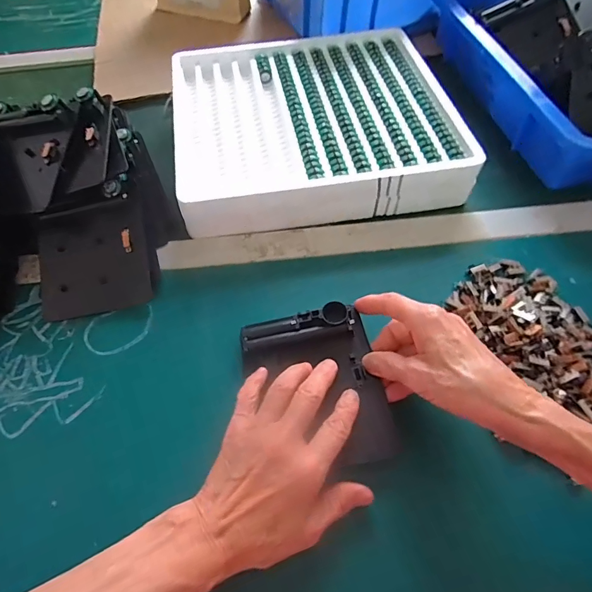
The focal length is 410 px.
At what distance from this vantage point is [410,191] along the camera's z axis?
0.46 metres

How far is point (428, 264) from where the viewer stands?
1.480ft

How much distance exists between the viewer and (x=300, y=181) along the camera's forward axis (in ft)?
1.42

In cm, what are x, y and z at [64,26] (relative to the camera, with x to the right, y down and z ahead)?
(-42.9, -49.9, 70.1)

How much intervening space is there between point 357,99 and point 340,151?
3.86 inches

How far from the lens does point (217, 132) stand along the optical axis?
1.600 feet

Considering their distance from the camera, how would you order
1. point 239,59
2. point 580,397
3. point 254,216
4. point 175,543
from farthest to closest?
point 239,59, point 254,216, point 580,397, point 175,543

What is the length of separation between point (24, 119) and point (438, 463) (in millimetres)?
496

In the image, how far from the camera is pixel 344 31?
0.60 meters

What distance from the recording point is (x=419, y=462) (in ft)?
1.10

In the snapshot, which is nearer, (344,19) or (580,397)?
(580,397)

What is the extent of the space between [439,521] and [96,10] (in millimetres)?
952

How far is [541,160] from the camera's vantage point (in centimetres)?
49.7

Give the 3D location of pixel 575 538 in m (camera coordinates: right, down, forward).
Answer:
(0.180, 0.158, 0.300)

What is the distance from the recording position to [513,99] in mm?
506

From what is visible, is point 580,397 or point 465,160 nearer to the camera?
point 580,397

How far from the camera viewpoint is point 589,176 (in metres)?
0.48

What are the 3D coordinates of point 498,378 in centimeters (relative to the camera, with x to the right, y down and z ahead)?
(12.4, 5.1, 27.7)

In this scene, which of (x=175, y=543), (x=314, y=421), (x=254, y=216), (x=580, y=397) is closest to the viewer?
(x=175, y=543)

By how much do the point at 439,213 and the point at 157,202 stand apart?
32.1 centimetres

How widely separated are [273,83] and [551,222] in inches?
14.54

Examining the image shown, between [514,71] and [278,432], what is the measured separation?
488mm

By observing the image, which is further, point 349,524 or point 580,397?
point 580,397
